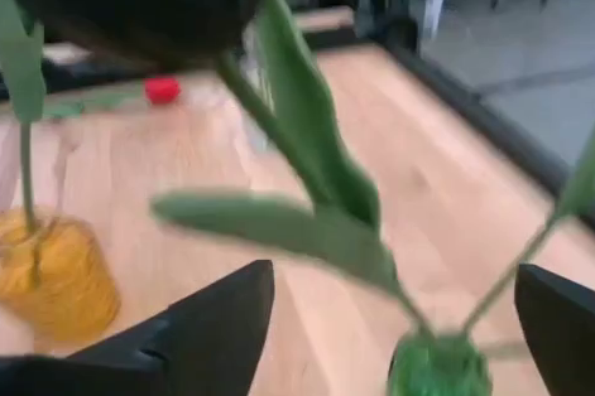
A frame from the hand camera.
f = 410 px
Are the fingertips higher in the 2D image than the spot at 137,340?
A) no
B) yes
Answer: B
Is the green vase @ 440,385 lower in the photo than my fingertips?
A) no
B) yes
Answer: B
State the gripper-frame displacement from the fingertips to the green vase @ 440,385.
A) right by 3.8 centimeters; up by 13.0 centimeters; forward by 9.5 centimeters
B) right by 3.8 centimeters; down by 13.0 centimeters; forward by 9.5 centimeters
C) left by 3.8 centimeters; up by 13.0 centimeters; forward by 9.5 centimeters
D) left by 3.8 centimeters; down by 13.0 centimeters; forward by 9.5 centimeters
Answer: B
